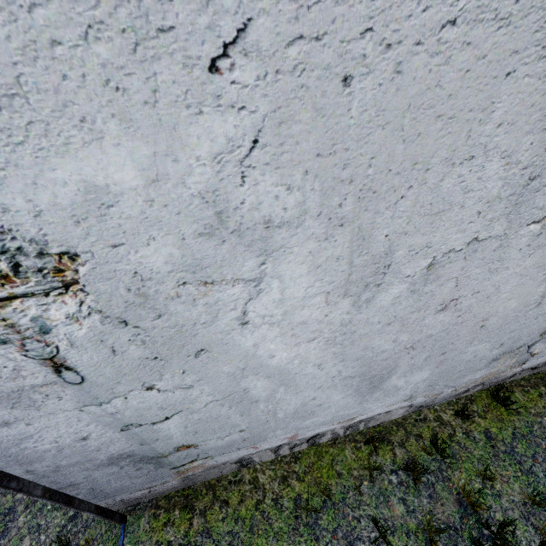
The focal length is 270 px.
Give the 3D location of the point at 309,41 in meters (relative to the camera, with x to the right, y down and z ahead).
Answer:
(0.14, -0.88, 1.04)

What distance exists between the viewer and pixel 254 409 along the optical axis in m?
2.92

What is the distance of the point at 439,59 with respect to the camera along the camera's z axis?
119cm

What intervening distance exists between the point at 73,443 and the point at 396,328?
3108 mm

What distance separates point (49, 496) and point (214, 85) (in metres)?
3.79

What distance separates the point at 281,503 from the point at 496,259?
3.98 metres

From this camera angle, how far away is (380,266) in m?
1.96

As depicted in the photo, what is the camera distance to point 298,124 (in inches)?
47.9

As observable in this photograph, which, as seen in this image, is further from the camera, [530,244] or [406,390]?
[406,390]

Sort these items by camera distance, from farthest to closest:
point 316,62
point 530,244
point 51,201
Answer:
1. point 530,244
2. point 51,201
3. point 316,62

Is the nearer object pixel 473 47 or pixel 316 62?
pixel 316 62

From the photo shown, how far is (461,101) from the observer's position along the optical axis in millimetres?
1335

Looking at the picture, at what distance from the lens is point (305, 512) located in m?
3.64

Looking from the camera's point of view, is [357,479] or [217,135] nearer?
[217,135]

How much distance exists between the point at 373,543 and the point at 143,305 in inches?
162

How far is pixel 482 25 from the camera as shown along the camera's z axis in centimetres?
115

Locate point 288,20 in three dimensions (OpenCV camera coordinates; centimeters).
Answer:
(6, -91, 98)

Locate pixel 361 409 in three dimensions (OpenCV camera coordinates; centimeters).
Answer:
(120, 185, 372)

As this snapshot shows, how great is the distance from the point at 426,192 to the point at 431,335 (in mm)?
1817

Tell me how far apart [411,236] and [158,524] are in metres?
4.78

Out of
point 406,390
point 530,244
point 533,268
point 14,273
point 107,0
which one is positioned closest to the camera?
point 107,0

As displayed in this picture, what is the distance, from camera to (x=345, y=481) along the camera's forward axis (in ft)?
12.6

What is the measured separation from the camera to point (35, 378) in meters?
1.81
